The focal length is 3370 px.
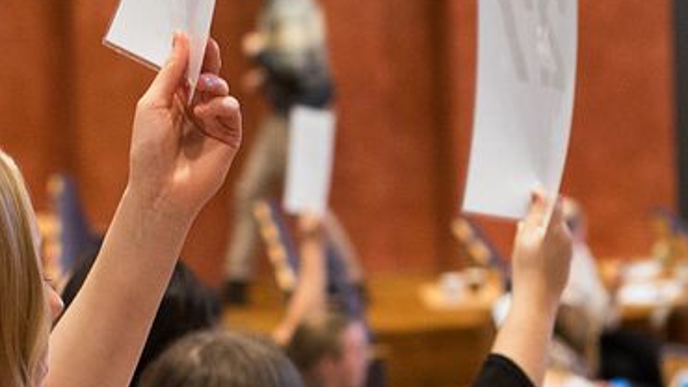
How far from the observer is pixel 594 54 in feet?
56.0

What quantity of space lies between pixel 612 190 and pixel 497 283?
2.23m

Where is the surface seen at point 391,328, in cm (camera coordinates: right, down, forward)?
(21, 60, 1492)

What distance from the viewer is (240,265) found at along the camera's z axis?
1617 centimetres

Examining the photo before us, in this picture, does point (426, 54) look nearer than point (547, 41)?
No

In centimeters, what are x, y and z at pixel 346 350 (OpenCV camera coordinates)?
(1, 43, 920)

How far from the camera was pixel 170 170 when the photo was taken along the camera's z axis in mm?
2764

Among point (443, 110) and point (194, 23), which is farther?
point (443, 110)

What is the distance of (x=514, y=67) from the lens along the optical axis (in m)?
3.77

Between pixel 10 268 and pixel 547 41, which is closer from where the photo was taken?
pixel 10 268

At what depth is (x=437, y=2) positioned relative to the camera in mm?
17264

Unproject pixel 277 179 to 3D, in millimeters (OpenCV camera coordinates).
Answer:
(-315, -67, 16135)

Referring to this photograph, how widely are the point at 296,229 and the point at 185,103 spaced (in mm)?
13992

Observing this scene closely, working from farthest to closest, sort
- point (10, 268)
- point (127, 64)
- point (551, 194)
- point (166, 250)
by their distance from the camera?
point (127, 64) → point (551, 194) → point (166, 250) → point (10, 268)

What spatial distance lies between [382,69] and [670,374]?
5215 mm

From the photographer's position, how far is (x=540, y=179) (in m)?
3.71

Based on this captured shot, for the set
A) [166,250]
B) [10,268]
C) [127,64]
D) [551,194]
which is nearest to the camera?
[10,268]

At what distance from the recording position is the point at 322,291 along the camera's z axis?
38.5 feet

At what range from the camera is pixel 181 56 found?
9.06 ft

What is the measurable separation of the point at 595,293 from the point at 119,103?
16.1 ft

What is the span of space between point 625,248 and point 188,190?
14.7 metres

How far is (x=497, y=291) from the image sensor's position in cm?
1505

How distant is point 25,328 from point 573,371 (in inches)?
366
